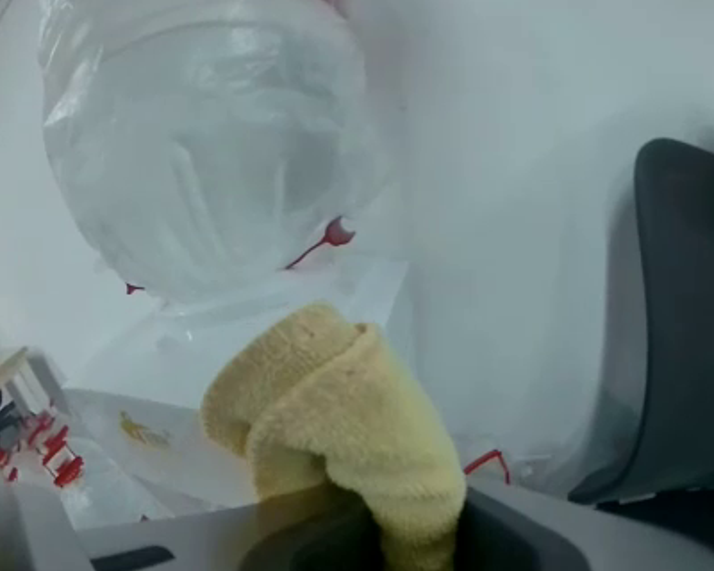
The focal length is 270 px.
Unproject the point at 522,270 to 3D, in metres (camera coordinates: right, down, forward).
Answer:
(0.203, -0.026, 0.302)

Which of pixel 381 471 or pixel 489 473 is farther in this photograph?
pixel 489 473

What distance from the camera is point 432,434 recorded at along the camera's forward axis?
0.069 meters

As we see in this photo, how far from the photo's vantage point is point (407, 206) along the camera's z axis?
317 millimetres

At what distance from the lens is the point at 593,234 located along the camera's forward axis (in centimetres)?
26.3

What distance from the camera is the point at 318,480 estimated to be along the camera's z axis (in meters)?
0.077

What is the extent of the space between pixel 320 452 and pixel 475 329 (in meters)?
0.322

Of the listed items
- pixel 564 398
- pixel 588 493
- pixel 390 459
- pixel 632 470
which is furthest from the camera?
pixel 564 398

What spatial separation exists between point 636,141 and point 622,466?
16.58 inches

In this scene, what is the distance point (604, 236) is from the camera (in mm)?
258

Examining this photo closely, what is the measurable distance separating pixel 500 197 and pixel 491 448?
42.6cm

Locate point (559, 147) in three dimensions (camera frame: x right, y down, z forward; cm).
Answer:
(21.7, -17.3, 24.9)

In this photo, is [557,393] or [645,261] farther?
[557,393]

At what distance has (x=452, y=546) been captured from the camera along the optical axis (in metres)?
0.060

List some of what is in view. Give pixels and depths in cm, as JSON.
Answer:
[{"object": "cloth", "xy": [347, 430], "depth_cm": 6.8}]

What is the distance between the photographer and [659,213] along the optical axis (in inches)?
6.84

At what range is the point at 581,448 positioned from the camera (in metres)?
0.352

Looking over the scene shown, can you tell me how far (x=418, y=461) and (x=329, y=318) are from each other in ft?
0.162
